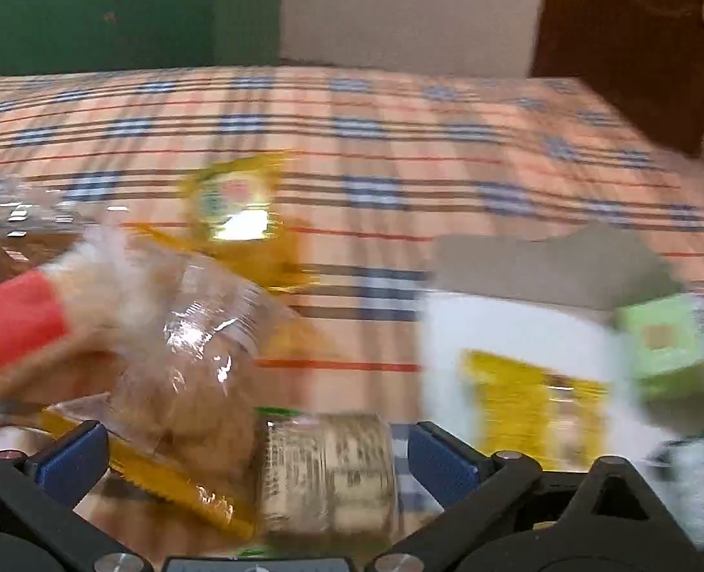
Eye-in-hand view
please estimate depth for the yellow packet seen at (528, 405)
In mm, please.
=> Approx. 181 millimeters.
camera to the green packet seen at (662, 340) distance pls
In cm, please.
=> Approx. 21.2 centimeters.
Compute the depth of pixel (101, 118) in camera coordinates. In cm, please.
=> Approx. 35.8 centimeters.
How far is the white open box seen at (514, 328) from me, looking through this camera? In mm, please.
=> Approx. 226 millimeters.
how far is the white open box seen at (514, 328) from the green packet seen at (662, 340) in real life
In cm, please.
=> Approx. 8.6 centimeters.
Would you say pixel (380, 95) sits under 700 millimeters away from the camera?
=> Yes.
